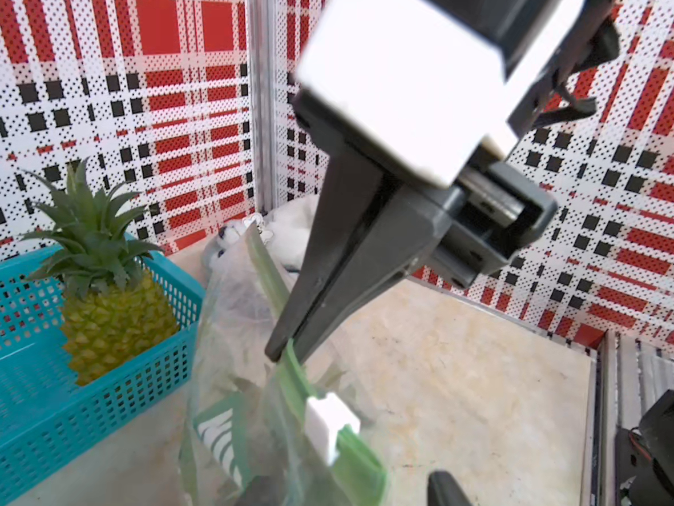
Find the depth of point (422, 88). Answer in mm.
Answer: Approximately 64 mm
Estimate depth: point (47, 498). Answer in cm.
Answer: Approximately 37 cm
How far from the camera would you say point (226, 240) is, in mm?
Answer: Approximately 600 mm
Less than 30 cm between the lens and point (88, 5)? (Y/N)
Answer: N
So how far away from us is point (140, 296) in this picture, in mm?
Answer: Approximately 411 mm
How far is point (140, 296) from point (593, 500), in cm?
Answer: Approximately 53 cm
